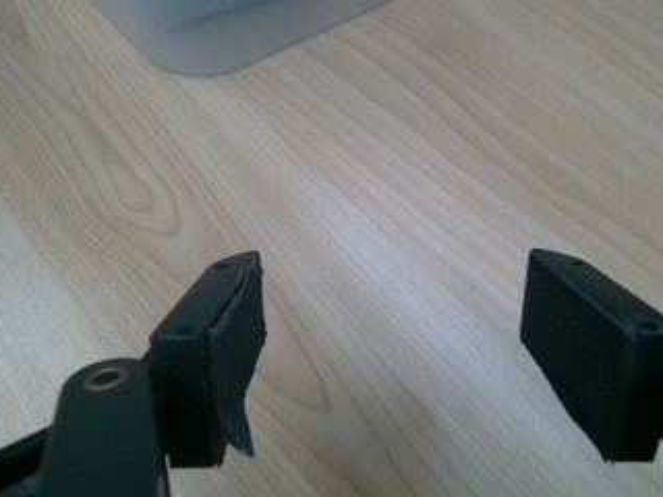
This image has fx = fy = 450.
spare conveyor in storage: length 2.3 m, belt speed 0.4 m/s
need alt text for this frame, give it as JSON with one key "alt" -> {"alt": "Open gripper jaws over a wood-grain surface, with part of a pale rounded-corner object at the top edge"}
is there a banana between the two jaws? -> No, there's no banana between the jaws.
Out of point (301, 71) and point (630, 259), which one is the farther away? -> point (301, 71)
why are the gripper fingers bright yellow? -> They're black, not yellow.
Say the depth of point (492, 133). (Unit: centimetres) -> 18.6
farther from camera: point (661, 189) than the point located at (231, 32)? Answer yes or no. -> No.
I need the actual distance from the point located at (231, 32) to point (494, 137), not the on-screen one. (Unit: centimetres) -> 12.6
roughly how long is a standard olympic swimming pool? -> An Olympic swimming pool is 50 metres long.
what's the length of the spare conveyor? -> The spare conveyor is 2.3 m long.
